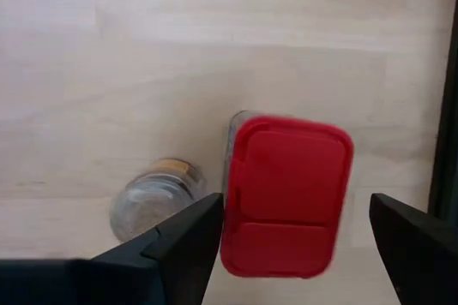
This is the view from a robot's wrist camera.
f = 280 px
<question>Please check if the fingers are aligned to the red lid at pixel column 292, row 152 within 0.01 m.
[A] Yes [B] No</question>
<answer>B</answer>
